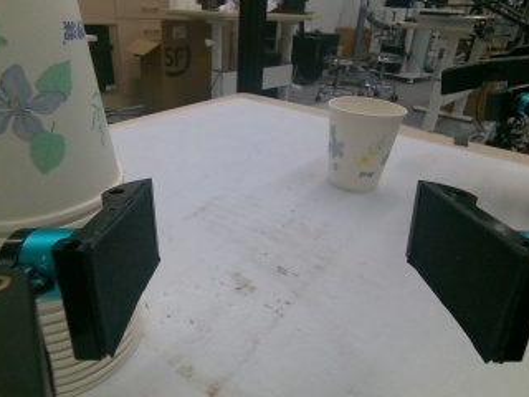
End to end, the cup at (x=364, y=118) spans about 9.7 cm.
Width-wise, the cup at (x=364, y=118) comes in at 5.8 cm.
From where the picture was taken, the cup at (x=364, y=118) is about 31.8 cm away.
